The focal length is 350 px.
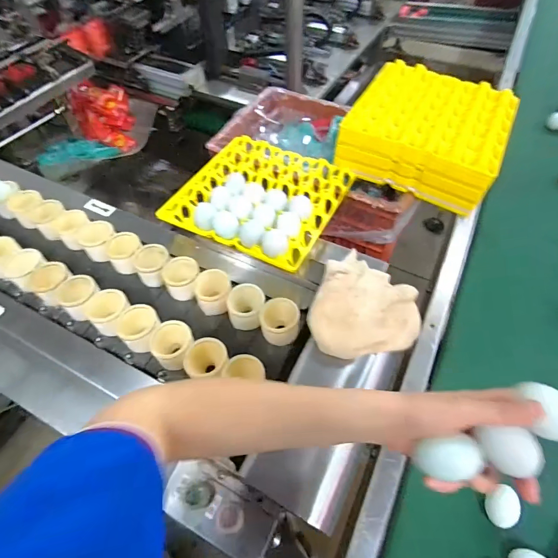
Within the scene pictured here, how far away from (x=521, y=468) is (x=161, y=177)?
7.537 feet

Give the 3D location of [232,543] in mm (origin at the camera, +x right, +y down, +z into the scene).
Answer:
(-57, 323, 433)

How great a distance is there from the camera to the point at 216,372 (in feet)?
1.612

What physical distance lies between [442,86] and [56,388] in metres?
1.068

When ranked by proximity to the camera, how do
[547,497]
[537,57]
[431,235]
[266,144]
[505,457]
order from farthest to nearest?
[431,235] > [537,57] > [266,144] > [547,497] > [505,457]

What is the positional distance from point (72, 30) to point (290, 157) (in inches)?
45.78

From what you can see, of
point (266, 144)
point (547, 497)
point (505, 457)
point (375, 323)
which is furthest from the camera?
point (266, 144)

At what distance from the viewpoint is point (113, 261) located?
63.4 cm

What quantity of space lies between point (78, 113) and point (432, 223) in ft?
5.880

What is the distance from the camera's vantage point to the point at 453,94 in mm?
731

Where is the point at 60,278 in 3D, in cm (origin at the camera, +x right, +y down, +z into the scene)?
(-36.2, -0.1, 58.7)

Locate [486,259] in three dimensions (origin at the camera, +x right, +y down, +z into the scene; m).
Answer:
(0.603, -0.057, 1.031)

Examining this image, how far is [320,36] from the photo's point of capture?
1814 mm

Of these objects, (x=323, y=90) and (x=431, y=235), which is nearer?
(x=323, y=90)

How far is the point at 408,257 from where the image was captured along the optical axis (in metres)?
2.096

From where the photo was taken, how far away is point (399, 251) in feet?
7.008

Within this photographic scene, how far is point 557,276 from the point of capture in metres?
0.857

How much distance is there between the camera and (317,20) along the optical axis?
1.698 m

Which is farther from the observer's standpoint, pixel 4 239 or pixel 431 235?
pixel 431 235

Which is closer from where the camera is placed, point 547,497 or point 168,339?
point 168,339

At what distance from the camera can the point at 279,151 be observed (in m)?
0.781

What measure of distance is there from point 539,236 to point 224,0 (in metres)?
1.442

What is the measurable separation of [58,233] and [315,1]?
2.060 m
